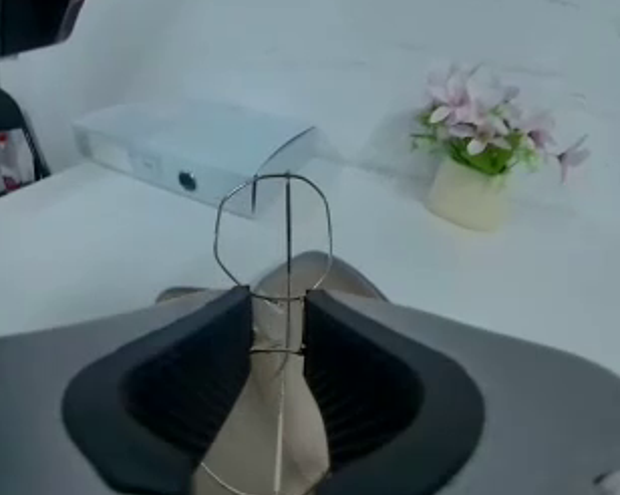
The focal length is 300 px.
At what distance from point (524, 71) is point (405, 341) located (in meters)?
0.467

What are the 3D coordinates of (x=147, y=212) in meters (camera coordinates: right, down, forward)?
(-0.177, -0.031, 0.309)

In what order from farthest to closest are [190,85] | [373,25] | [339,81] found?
[190,85]
[339,81]
[373,25]

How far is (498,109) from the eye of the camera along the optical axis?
290 mm

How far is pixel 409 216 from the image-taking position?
400 mm

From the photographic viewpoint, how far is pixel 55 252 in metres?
0.235

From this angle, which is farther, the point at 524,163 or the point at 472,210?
the point at 472,210

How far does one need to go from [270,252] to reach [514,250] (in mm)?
301

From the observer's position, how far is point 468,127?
1.025 ft

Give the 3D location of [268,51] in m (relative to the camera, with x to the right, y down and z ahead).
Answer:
(-0.065, -0.318, 0.425)

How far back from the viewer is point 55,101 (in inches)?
25.12

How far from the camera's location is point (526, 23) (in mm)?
303

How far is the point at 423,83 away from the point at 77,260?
48.5 centimetres

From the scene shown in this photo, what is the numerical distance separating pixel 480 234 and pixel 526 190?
0.172 metres

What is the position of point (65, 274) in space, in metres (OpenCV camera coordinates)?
(-0.204, 0.037, 0.223)

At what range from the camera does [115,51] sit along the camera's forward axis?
19.77 inches

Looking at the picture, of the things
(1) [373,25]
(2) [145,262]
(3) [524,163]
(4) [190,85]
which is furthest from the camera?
(4) [190,85]

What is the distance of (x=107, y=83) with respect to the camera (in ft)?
1.815

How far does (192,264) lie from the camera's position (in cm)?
26.7

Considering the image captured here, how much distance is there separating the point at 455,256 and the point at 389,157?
211mm

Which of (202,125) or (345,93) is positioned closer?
(202,125)

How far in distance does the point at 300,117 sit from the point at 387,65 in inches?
6.59

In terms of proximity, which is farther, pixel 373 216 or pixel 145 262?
pixel 373 216
